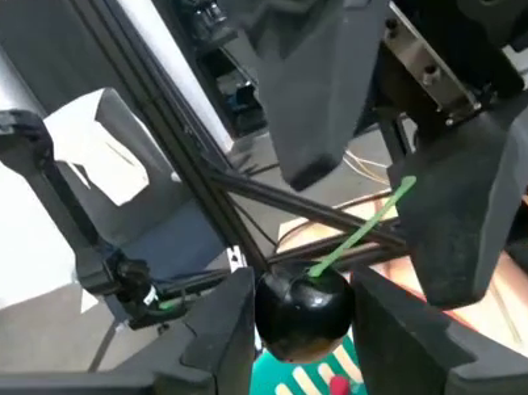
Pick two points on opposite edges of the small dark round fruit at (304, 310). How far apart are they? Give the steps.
True size ≈ 2.3 cm
Edges: (304, 264), (304, 362)
Size in pixels = 362 - 264 = 98 px
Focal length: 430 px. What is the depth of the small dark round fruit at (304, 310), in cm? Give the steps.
Depth = focal length · true size / size in pixels = 430 · 2.3 / 98 = 10.1 cm
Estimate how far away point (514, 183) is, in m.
0.100
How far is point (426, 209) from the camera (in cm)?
11.6
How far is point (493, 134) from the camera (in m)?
0.112
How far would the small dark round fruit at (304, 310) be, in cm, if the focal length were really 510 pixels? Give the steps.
Depth = focal length · true size / size in pixels = 510 · 2.3 / 98 = 12.0 cm
